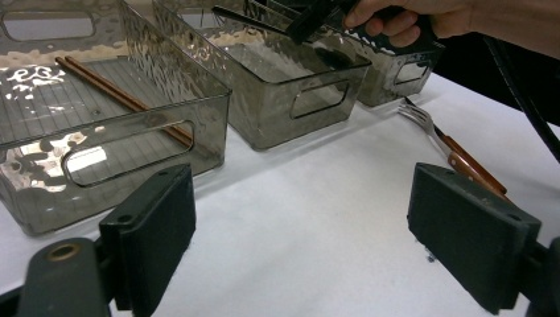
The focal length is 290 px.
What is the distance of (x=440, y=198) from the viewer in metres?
0.083

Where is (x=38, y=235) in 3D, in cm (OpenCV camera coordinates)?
(-15.7, 5.0, 18.6)

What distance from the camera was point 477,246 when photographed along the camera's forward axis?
0.233 ft

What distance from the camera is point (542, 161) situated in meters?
0.379

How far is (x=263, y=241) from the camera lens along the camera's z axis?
214mm

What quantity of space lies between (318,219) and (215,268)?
9.2cm

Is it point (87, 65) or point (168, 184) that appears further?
point (87, 65)

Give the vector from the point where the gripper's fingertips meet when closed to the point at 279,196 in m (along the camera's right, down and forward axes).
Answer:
(-0.010, 0.025, 0.137)

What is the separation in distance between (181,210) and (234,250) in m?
0.125

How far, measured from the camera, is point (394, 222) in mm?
250

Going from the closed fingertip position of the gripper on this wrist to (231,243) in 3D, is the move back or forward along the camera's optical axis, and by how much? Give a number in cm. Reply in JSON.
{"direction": "forward", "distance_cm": 9.4}

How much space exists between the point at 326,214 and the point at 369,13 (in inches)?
7.71

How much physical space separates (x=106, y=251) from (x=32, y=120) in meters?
0.287

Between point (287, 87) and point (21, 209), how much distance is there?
20.4 centimetres

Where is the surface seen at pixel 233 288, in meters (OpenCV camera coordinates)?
(-0.030, 0.083, 0.183)

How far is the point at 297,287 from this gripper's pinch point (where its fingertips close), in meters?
0.110

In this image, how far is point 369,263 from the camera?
215 mm

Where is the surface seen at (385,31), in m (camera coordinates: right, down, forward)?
(0.108, -0.131, 0.293)

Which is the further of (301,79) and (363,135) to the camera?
(363,135)

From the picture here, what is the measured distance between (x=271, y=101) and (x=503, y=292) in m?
0.214

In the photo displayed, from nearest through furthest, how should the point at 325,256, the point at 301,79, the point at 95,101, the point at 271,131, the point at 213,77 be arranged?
the point at 325,256, the point at 213,77, the point at 301,79, the point at 271,131, the point at 95,101

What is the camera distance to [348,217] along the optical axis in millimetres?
246

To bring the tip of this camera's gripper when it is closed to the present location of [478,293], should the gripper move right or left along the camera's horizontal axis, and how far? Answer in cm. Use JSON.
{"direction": "right", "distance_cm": 4.0}

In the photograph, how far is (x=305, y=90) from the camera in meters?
0.273

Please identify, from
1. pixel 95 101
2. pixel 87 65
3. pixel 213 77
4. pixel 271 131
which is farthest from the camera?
pixel 87 65

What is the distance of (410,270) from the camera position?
21.6 cm

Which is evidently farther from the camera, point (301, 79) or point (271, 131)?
point (271, 131)
